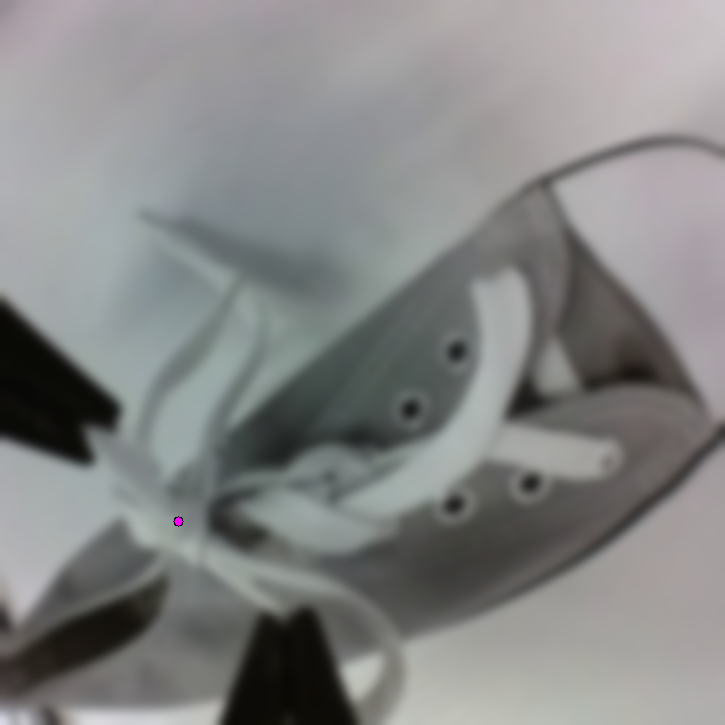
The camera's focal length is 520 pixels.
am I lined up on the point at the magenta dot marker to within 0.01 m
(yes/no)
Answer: no
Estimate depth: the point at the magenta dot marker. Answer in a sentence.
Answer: It's about 0.092 m away.
